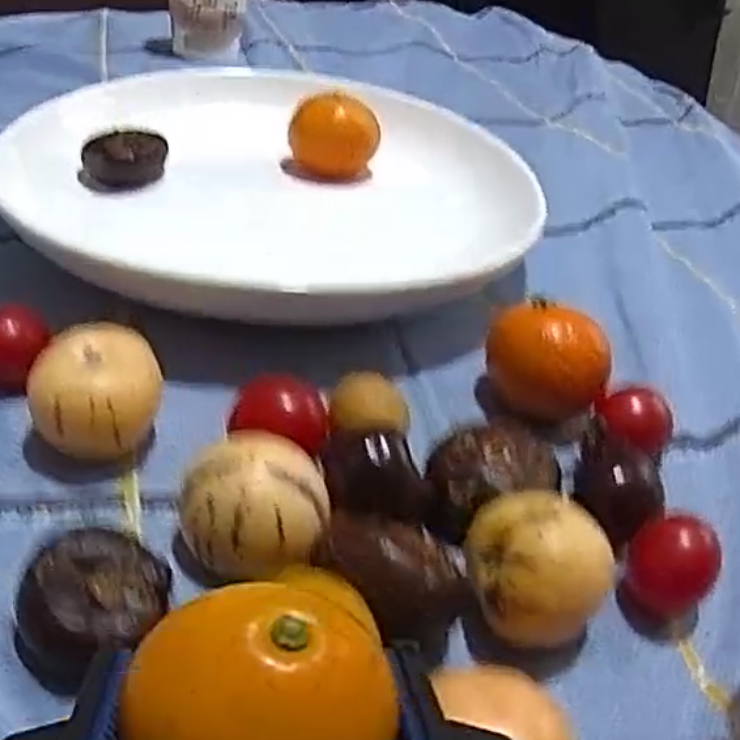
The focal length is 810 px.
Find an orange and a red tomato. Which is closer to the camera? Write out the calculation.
Orange: pixel (262, 694), depth ≈ 8.9 cm
Red tomato: pixel (283, 405), depth ≈ 23.7 cm
Comparison: 8.9 < 23.7
Closer: orange
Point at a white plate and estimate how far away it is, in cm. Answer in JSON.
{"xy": [233, 241], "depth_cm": 34.2}
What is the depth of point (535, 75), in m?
0.61
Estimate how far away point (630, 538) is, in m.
0.23
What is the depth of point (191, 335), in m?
0.30
